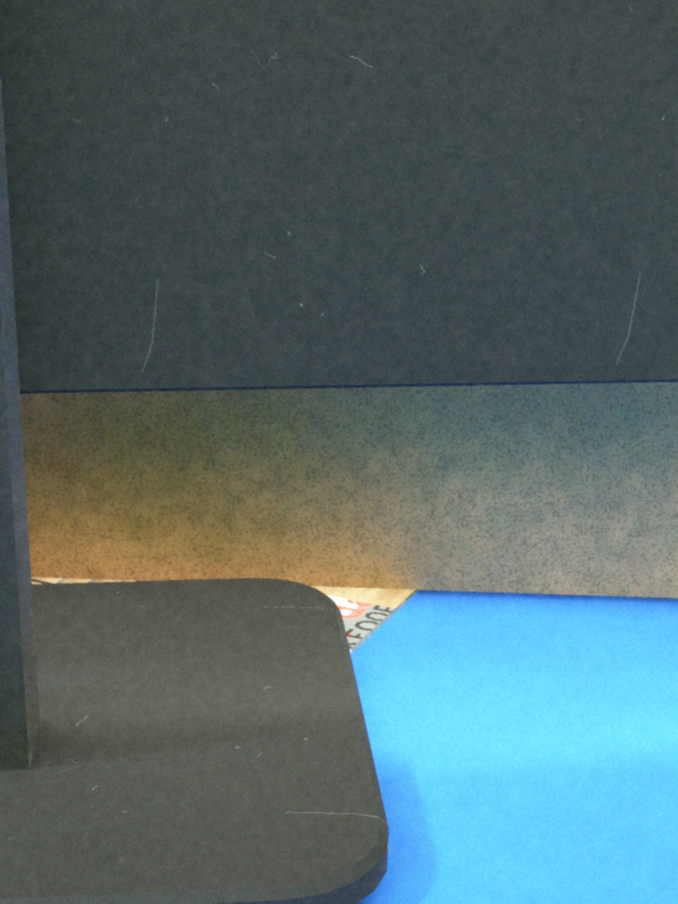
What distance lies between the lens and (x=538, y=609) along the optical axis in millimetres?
483

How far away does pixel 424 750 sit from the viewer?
15.62 inches

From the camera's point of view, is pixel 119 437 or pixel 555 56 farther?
pixel 119 437

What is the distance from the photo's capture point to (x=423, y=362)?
369 millimetres

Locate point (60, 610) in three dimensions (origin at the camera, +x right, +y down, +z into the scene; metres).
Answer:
(-0.082, 0.047, 0.451)

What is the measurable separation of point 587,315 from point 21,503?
14.2 cm

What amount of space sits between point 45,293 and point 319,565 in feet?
0.550

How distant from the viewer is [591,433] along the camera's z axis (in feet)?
1.552

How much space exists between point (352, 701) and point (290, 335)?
0.100m

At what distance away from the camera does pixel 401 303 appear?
1.193ft

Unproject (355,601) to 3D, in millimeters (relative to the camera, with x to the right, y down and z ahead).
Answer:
(5, 47, 484)

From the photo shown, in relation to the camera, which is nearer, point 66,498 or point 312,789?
point 312,789

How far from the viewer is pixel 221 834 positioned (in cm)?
33.7

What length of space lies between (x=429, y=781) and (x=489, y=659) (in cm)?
7.3

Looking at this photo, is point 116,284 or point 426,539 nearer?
point 116,284

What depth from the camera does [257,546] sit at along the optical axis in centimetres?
49.2

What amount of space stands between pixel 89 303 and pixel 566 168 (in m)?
0.116

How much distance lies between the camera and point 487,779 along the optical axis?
1.256 feet

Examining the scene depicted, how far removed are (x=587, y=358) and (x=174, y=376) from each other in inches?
3.94

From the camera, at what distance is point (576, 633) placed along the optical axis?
466 mm

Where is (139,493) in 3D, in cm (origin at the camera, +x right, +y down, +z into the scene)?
(-6.4, 1.3, 48.9)
